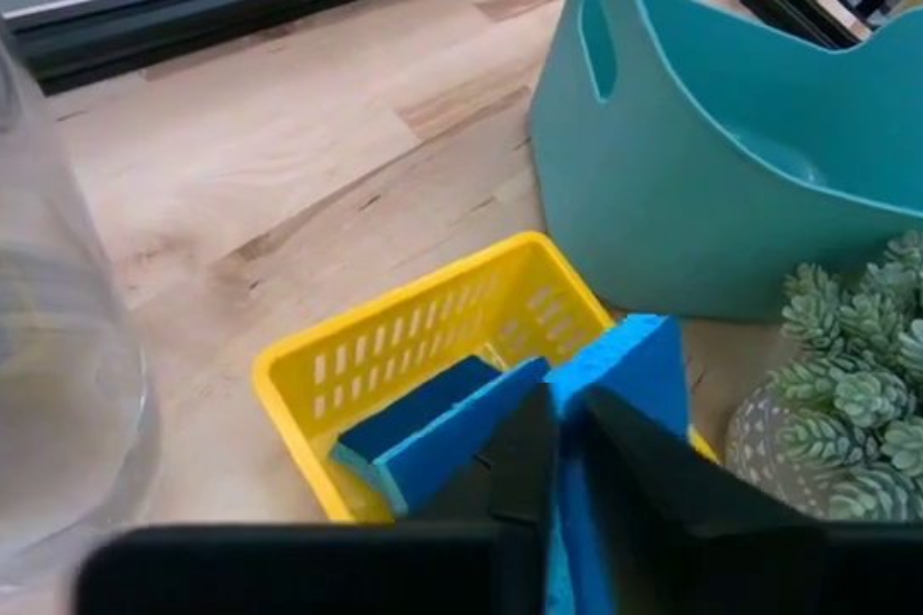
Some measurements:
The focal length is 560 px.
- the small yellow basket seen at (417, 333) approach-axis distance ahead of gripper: 8.2 centimetres
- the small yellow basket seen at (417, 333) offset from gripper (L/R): left: 4.6 centimetres
